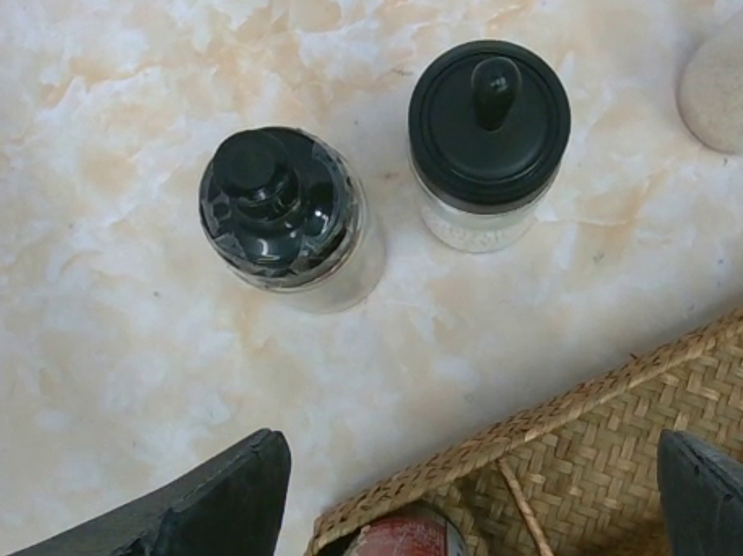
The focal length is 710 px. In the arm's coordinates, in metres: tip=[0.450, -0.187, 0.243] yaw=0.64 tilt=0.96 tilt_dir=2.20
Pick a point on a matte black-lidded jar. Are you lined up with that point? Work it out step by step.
Matte black-lidded jar: at (490, 98)
Spot straight below the gripper: (461, 432)
Offset right in the picture ≈ 0.007 m
Offset up in the picture ≈ 0.113 m
Picture right, in the arm's axes = (cos(yaw), sin(yaw)) = (cos(0.64), sin(0.64)) = (0.802, 0.597)
Picture up, in the arm's axes = (-sin(yaw), cos(yaw)) = (-0.597, 0.802)
Move = offset right × picture right + offset up × picture up = 0.007 × (0.802, 0.597) + 0.113 × (-0.597, 0.802) = (-0.062, 0.095) m
Target = tip + move = (0.450, -0.187) + (-0.062, 0.095) = (0.388, -0.092) m
Distance to move = √((-0.062)² + 0.095²) = 0.113 m
Lined up (within 0.02 m)? 0.113 ≥ 0.02, so no
